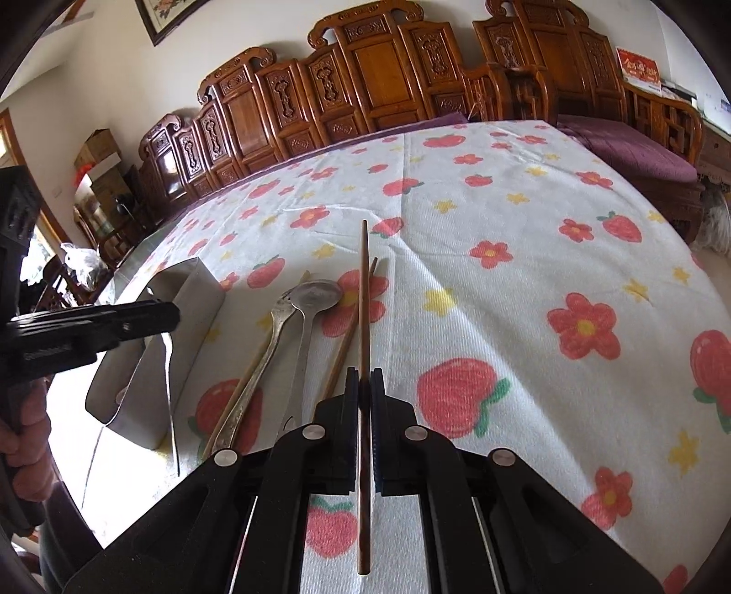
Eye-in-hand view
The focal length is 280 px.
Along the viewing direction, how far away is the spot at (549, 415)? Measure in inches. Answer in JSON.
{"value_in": 4.7}

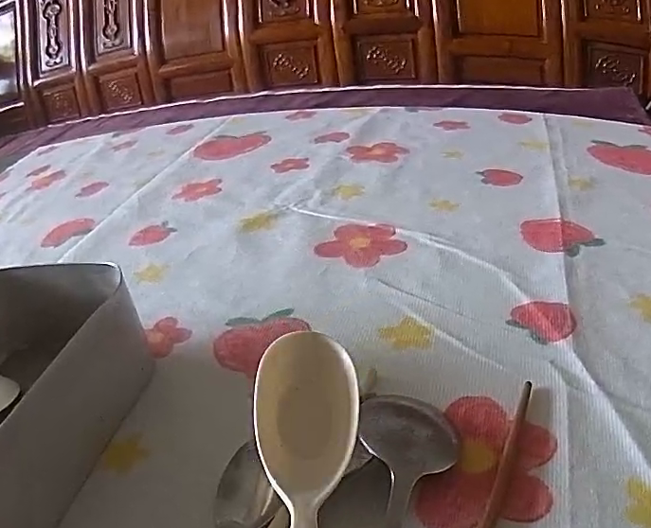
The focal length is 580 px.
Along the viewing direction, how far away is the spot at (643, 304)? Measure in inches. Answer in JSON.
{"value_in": 11.2}

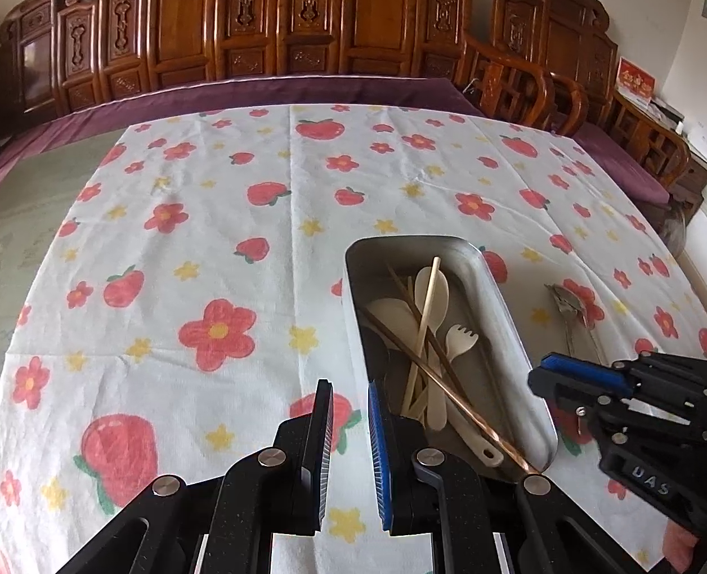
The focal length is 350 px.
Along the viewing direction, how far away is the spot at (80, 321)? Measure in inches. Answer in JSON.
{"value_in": 10.5}

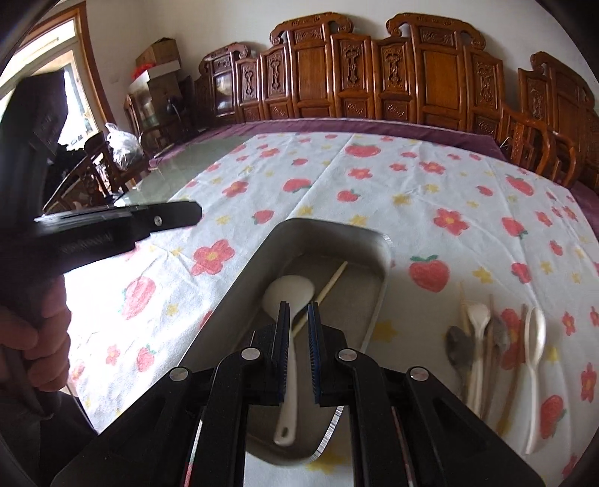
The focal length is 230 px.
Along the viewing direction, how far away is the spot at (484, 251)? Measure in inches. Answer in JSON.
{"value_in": 9.0}

